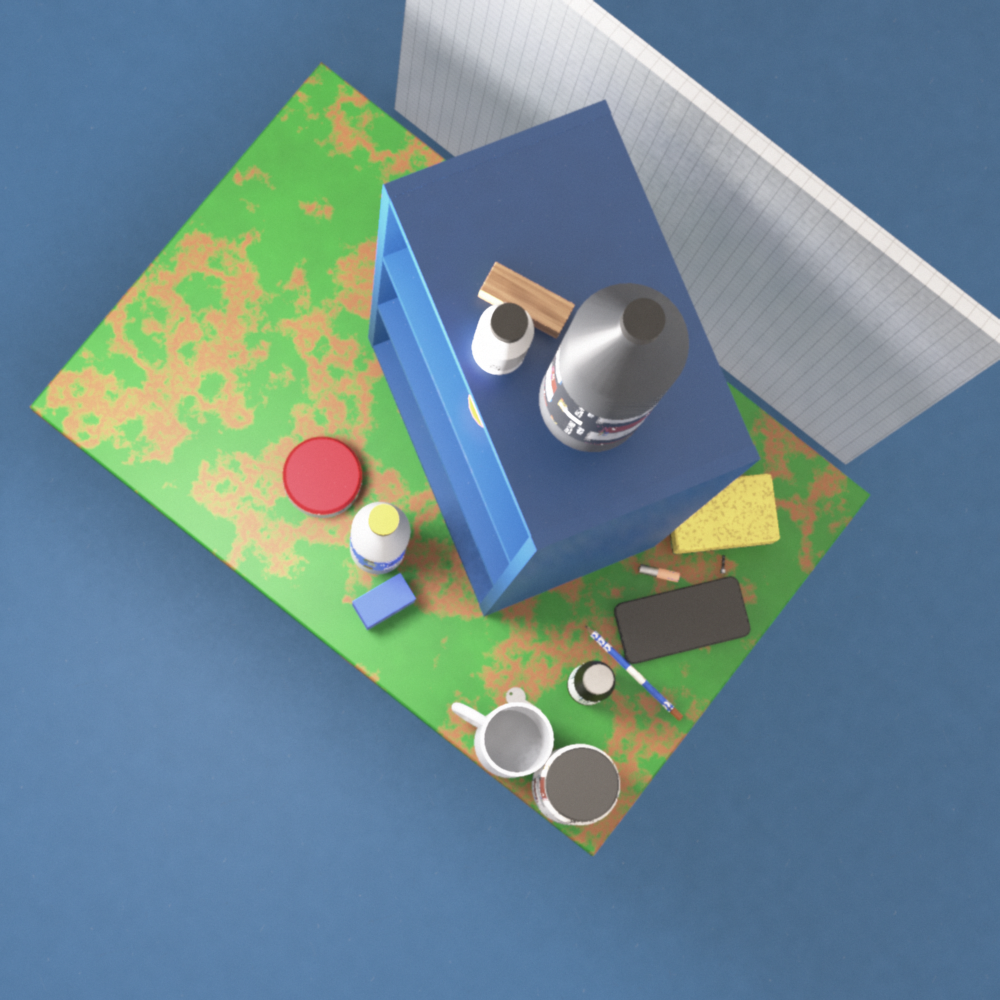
camera to the block located at [383, 601] distance pls
1) 15 ft 2) 8 ft 3) 26 ft 4) 48 ft
2) 8 ft
Tell me how far into the scene the spot at pixel [582, 242] sits, measured from the camera.
1) 6 ft 2) 13 ft
1) 6 ft
Work out how far the spot at pixel [565, 782] is from the camera's viewpoint.
1) 4 ft 2) 14 ft 3) 8 ft
3) 8 ft
How far does the bottle located at [613, 366] sit from the block located at [383, 601]?
1) 5 ft 2) 8 ft 3) 14 ft 4) 3 ft
4) 3 ft
Is it the bottle located at [613, 366] or the spot at pixel [670, 494] that's closer to the camera?
1) the spot at pixel [670, 494] 2) the bottle located at [613, 366]
2) the bottle located at [613, 366]
Who's closer to the camera, the spot at pixel [345, 503] or the spot at pixel [113, 62]?
1) the spot at pixel [113, 62] 2) the spot at pixel [345, 503]
2) the spot at pixel [345, 503]
distance from camera to the spot at pixel [658, 607]?
1) 2 ft 2) 8 ft 3) 4 ft
2) 8 ft
Judge whether the spot at pixel [490, 793] lies more than 25 ft away from the camera.
1) Yes 2) No
2) No
